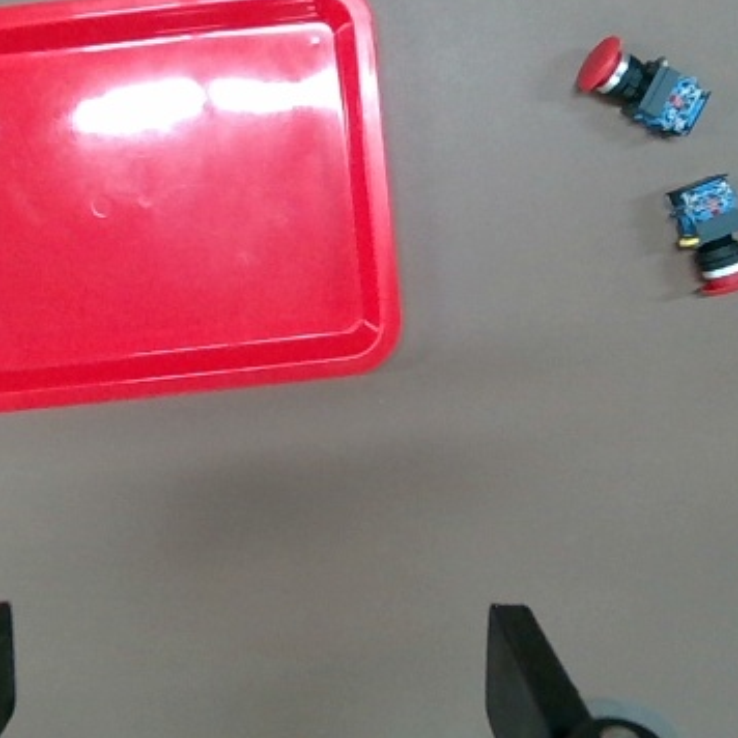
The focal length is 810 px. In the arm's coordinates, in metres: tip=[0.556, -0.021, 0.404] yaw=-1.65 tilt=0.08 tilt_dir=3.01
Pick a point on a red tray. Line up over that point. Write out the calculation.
Red tray: pixel (131, 208)
Where the gripper would land: (291, 309)
Gap right in the picture ≈ -0.109 m
Gap up in the picture ≈ 0.073 m
Picture right, in the arm's axes = (cos(yaw), sin(yaw)) = (cos(-1.65), sin(-1.65)) = (-0.079, -0.997)
Picture up, in the arm's axes = (-sin(yaw), cos(yaw)) = (0.997, -0.079)
Move = gap right × picture right + gap up × picture up = -0.109 × (-0.079, -0.997) + 0.073 × (0.997, -0.079) = (0.081, 0.103) m
Target = tip + move = (0.556, -0.021) + (0.081, 0.103) = (0.637, 0.082) m
Length of the move = √(0.081² + 0.103²) = 0.131 m
Lined up before the move (within 0.02 m)? 0.131 ≥ 0.02, so no
